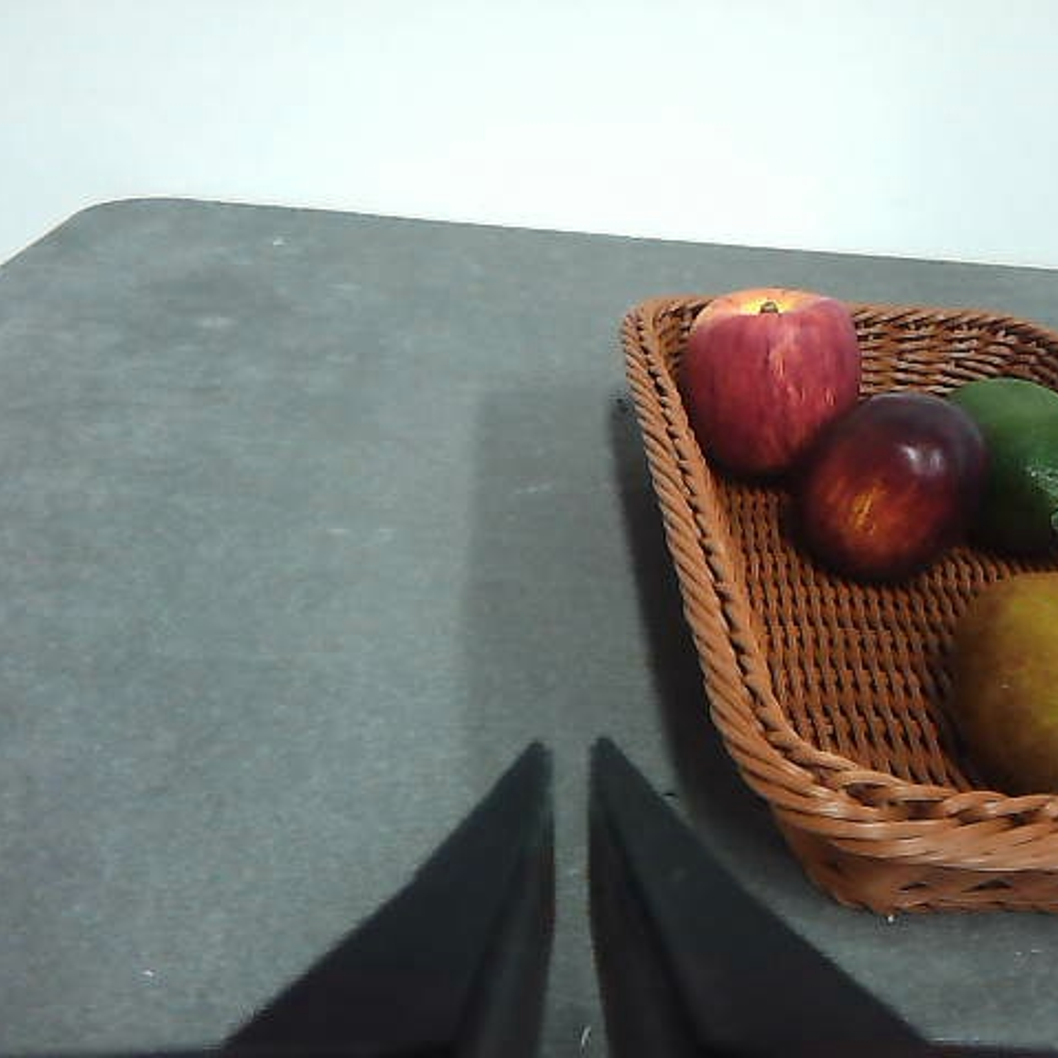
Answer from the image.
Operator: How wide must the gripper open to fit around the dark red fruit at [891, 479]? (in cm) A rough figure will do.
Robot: 6
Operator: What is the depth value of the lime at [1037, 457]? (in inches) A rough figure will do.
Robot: 14
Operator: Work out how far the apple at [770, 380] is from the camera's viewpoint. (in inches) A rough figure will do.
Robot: 14
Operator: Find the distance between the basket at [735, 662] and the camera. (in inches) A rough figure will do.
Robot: 9
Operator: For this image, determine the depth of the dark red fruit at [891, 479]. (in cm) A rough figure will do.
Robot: 32
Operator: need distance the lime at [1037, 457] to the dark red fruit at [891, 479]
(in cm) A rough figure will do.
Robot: 6
